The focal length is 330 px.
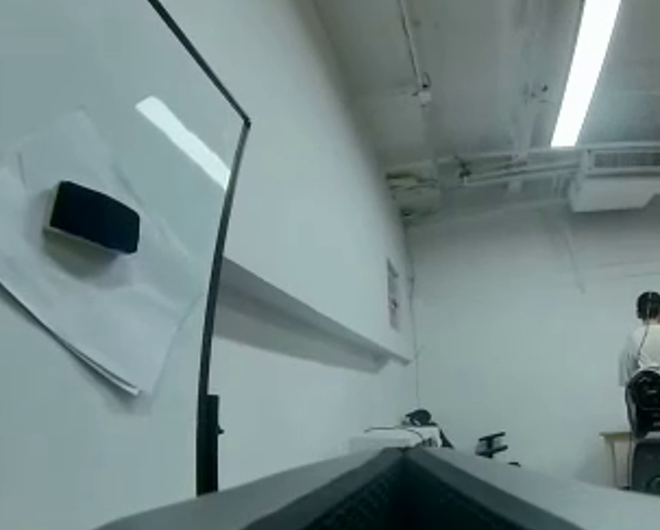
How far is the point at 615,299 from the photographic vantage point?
2.562m

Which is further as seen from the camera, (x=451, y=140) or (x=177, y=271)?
(x=451, y=140)

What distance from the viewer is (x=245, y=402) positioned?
1088 millimetres

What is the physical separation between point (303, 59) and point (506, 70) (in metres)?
1.756

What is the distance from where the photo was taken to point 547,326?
109.45 inches

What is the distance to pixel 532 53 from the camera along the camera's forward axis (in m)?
2.077

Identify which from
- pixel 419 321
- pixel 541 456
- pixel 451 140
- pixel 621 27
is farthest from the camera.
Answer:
pixel 419 321

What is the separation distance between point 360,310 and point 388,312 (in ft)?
2.306

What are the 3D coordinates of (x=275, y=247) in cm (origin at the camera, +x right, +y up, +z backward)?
(-18.7, 6.0, -115.4)

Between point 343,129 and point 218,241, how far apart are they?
180.4cm

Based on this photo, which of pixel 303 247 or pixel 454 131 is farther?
pixel 454 131

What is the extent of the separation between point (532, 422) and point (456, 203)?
2.660 metres

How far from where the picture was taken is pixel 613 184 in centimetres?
257.9

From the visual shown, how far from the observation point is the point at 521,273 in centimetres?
312.0

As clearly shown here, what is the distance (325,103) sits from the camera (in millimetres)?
1892

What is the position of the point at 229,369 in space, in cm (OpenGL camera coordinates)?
(-33.7, -33.5, -106.2)

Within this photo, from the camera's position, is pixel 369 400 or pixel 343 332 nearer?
pixel 343 332

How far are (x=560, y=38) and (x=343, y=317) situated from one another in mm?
2659

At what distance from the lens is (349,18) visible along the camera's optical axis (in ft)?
6.413

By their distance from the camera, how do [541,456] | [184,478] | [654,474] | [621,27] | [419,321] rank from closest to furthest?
1. [184,478]
2. [654,474]
3. [621,27]
4. [541,456]
5. [419,321]

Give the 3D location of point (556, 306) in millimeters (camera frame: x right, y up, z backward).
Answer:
(2303, -401, -2820)

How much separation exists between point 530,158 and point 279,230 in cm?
312.9

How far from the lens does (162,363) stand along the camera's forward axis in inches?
17.51
